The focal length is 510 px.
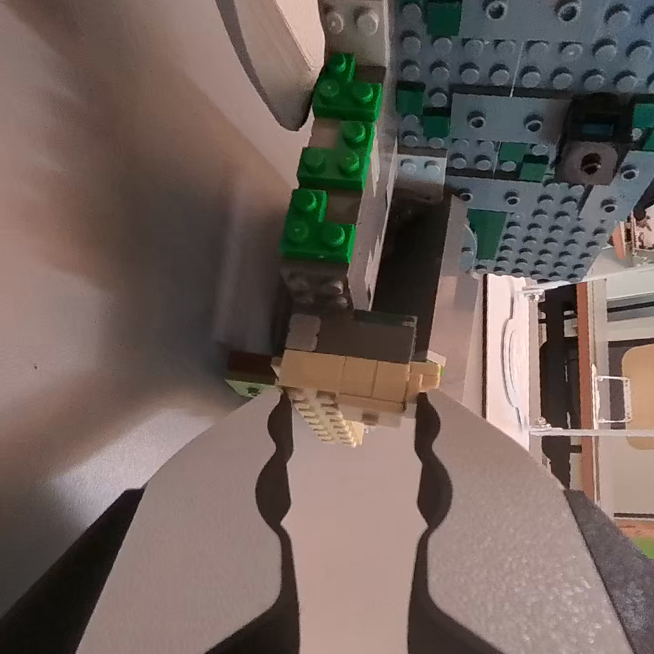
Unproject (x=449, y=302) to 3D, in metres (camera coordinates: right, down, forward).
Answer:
(0.044, -0.007, 0.184)

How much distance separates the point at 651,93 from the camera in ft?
0.475

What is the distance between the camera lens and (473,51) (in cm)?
14.4

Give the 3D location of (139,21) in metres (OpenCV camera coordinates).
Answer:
(-0.051, -0.081, 0.165)

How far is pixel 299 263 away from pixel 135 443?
65 millimetres

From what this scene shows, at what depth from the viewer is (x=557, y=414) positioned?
1726 mm

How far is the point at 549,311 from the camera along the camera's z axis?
70.33 inches

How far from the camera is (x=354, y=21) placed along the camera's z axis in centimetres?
13.4

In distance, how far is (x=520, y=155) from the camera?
169mm

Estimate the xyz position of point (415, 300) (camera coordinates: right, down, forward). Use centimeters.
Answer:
(3.0, -0.7, 17.4)

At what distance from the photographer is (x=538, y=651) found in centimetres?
5.7

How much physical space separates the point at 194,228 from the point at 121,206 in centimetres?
2.5

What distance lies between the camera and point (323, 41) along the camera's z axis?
0.440 feet

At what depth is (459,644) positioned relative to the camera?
0.196 ft
